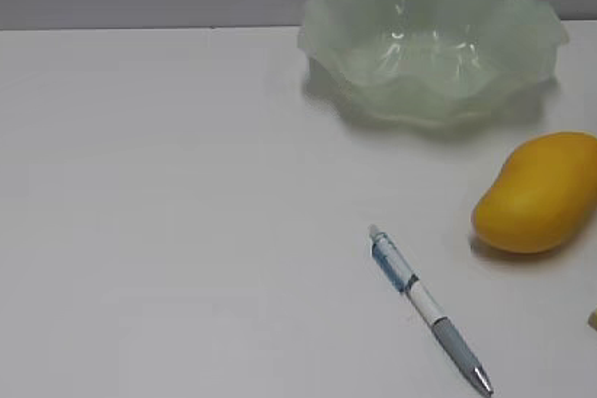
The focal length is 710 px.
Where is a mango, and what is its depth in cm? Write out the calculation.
Position in the image: (551, 185)
Endpoints: (503, 165), (587, 220)
Apparent span = sqrt((587 - 503)^2 + (220 - 165)^2) = 100 px
True span: about 6.5 cm
Depth = focal length * true span / apparent span = 710 * 6.5 / 100 = 46.1 cm
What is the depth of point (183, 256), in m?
0.49
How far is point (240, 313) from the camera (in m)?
0.45
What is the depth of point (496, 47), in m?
0.63
